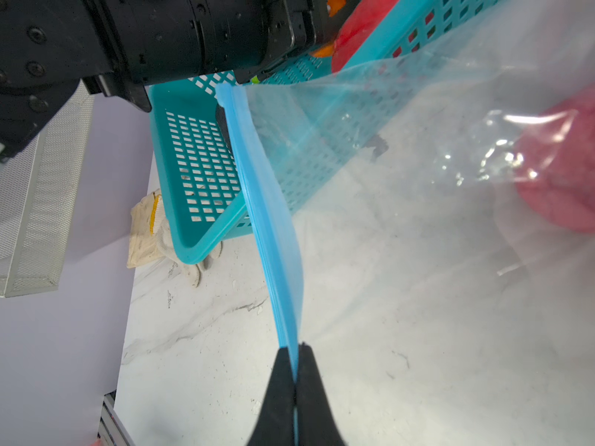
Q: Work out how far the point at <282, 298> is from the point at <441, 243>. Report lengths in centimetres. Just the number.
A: 15.1
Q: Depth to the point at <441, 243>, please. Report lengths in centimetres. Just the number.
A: 18.4
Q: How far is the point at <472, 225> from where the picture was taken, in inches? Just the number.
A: 6.8
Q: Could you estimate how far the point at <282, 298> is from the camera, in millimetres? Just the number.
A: 79
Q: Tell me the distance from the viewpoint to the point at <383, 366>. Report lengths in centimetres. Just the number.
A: 19.8
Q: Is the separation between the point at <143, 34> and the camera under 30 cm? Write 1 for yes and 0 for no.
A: 1
